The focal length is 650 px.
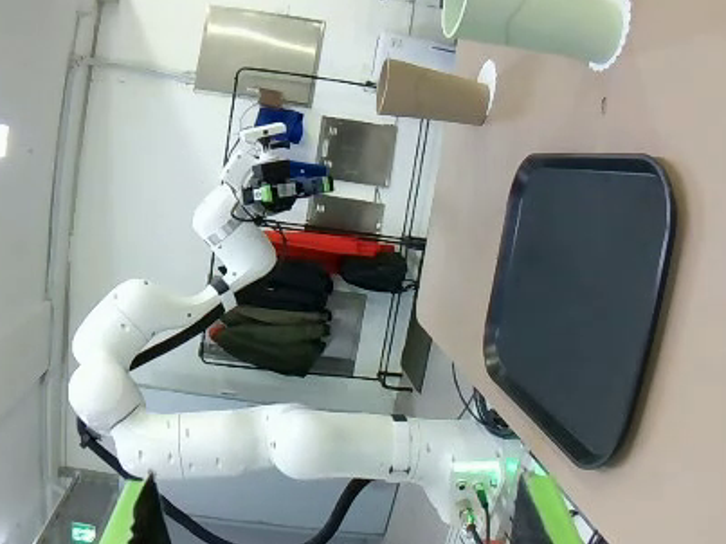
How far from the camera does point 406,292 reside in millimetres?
4484

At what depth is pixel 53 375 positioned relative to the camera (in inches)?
171.11

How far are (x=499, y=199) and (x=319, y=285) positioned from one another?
10.932 feet

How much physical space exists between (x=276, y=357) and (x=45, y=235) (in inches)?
70.30

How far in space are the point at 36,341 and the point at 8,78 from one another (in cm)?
175.6

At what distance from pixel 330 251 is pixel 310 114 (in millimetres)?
951

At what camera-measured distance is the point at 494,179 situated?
0.88 meters

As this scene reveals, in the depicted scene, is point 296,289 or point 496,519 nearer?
point 496,519

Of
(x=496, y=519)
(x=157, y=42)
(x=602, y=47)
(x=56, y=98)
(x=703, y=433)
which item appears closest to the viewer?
(x=703, y=433)

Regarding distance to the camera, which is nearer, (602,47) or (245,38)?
(602,47)

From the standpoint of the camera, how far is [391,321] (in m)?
4.53

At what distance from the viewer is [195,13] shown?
4.16 metres

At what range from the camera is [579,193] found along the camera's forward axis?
620mm

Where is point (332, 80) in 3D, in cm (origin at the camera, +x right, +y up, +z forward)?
(-19.7, 130.3, 428.6)

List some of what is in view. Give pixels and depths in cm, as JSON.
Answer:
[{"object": "mint cup", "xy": [526, 13], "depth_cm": 54.1}]

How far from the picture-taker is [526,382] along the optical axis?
685mm

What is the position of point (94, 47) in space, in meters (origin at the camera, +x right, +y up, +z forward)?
(-1.864, 1.618, 4.151)

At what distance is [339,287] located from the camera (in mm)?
4486
